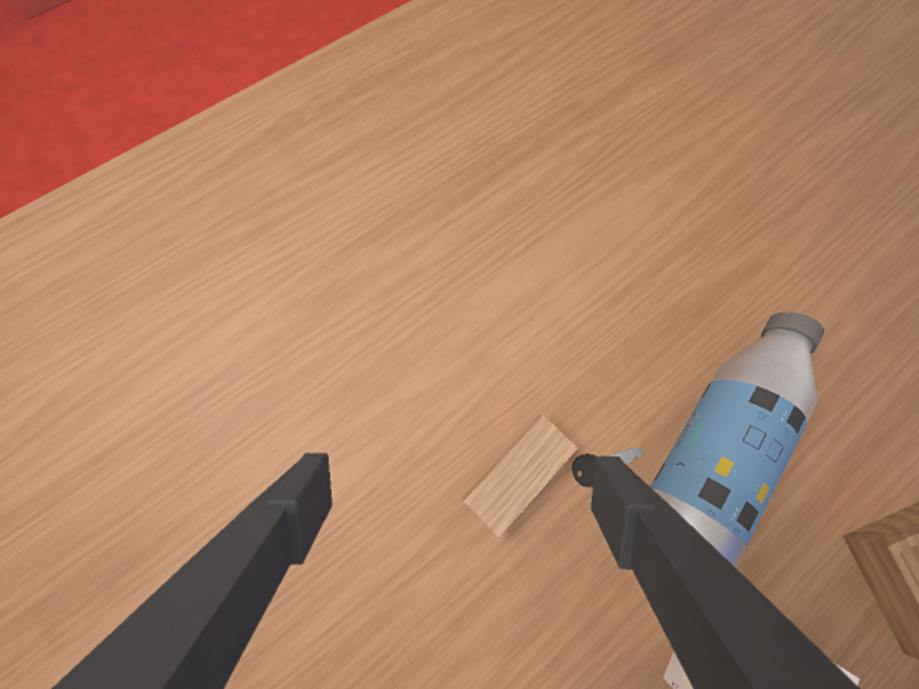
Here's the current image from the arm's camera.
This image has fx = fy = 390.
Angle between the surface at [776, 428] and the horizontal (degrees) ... 1
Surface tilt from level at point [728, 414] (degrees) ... 50
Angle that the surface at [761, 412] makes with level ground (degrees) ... 21
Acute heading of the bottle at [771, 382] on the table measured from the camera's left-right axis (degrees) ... 54
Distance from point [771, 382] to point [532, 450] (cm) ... 14.5
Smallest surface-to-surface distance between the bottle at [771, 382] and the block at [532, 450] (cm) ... 4.8
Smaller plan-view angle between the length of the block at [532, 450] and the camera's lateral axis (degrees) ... 45
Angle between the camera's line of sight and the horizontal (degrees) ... 76
